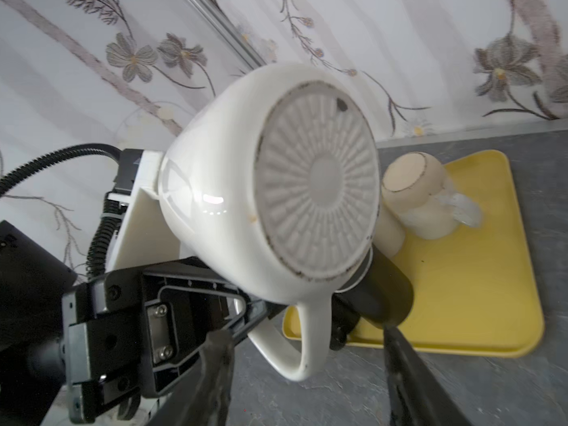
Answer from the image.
Work out how far the gripper fingertips are from the white mug at (267, 184). 0.054 m
left or right to line up w/ the yellow tray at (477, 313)? right
How much more forward travel do the fingers need to be level with the yellow tray? 0.147 m
